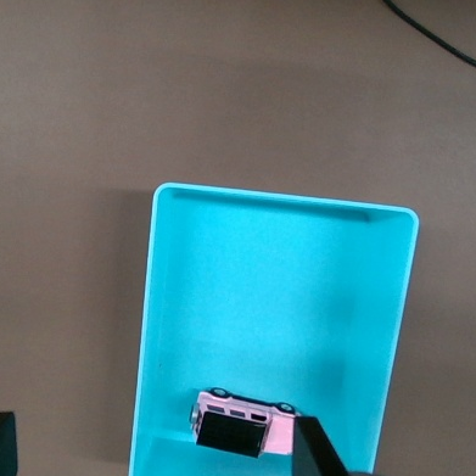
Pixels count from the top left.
Depth to the turquoise bin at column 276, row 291, please. Report lengths in centimetres. No need to be exact.
Answer: 54 centimeters
gripper has to go right for the turquoise bin? Yes or no?
Answer: Yes
